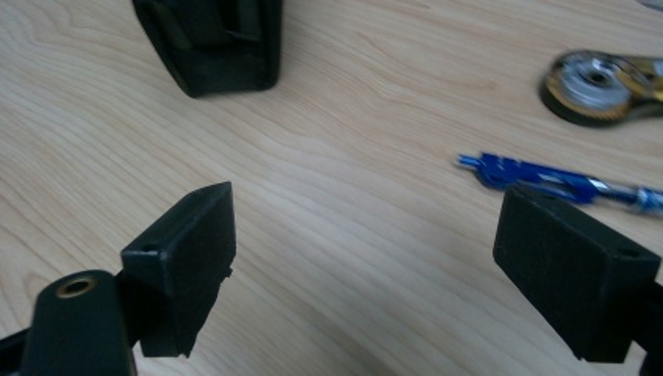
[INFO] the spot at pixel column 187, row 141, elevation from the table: 0.0 centimetres
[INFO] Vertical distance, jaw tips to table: 3.8 centimetres
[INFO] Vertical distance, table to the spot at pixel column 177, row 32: 4.4 centimetres
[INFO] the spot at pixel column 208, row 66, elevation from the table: 2.2 centimetres
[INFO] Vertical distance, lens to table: 13.5 centimetres
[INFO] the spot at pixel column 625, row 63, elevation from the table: 1.5 centimetres
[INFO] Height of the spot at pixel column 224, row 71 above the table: 1.8 centimetres
